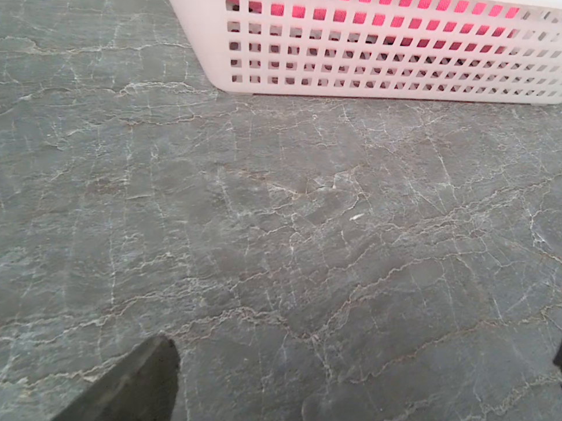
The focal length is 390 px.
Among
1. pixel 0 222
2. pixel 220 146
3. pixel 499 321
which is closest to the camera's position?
pixel 499 321

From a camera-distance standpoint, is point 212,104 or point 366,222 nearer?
point 366,222

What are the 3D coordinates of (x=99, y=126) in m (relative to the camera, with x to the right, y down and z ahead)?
(-0.103, -0.048, 0.252)

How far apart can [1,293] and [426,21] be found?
234 millimetres

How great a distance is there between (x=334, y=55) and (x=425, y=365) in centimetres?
16.9

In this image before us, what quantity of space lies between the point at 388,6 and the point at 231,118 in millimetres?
121

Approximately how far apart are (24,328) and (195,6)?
15.2cm

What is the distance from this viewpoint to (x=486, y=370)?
0.588 ft

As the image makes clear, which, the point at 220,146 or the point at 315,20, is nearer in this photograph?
the point at 315,20

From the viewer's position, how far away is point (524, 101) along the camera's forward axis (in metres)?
0.28

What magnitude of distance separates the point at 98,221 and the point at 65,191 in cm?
2.6

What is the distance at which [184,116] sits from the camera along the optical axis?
10.24 inches

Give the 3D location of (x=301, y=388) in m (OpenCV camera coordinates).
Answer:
(0.011, 0.069, 0.177)

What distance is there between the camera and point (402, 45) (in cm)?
22.6

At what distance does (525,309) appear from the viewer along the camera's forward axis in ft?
0.64

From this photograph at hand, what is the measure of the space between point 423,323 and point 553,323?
73 millimetres

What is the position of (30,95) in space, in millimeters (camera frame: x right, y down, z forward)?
(-146, -67, 264)

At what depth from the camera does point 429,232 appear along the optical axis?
21.9 centimetres

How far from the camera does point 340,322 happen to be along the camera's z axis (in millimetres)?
191

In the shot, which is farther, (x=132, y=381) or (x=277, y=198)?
(x=277, y=198)

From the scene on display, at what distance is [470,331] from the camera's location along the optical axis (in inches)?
7.43

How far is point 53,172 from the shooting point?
233 millimetres

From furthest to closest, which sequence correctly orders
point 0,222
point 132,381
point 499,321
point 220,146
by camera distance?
point 220,146 > point 0,222 > point 499,321 > point 132,381
